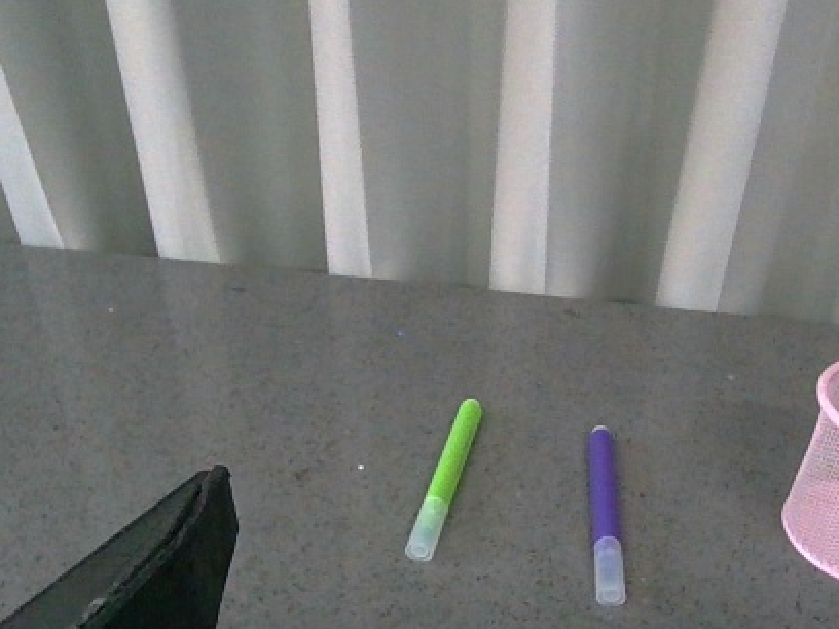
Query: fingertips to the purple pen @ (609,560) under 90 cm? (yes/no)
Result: yes
